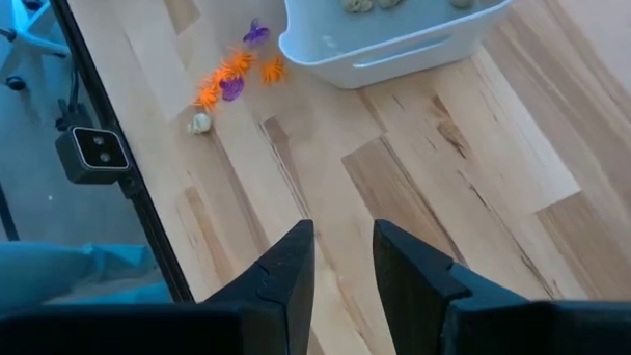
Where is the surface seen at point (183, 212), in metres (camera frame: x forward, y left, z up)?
(0.318, 0.125, -0.033)

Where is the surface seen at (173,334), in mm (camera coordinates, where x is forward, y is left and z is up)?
(35, 15, -16)

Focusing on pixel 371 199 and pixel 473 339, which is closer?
pixel 473 339

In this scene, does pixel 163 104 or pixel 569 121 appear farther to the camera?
pixel 163 104

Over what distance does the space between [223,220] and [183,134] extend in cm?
9.2

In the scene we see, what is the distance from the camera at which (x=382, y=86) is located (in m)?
0.264

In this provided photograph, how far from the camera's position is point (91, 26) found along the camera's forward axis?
0.361 m

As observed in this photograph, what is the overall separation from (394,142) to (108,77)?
1.002ft

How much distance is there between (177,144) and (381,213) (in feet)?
0.661

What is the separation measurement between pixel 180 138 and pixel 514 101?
283 mm

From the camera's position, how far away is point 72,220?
151.1 cm

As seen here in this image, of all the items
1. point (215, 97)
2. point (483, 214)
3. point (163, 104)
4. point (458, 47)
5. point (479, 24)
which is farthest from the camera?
point (163, 104)

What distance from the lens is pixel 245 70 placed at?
30.0 centimetres

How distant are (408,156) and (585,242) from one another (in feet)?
0.421

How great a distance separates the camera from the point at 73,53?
14.55 inches

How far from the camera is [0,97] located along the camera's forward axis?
168.0cm

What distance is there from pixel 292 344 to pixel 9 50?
218.6 cm

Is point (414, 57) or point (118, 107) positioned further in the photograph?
point (118, 107)

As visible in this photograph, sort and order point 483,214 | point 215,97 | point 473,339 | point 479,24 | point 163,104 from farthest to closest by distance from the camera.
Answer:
point 163,104 > point 215,97 > point 483,214 > point 479,24 > point 473,339

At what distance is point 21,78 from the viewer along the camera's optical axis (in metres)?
1.621

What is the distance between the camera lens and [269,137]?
292mm

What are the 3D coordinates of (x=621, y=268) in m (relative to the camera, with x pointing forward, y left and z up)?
(0.214, -0.196, -0.058)

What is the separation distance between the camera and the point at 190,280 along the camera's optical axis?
313mm
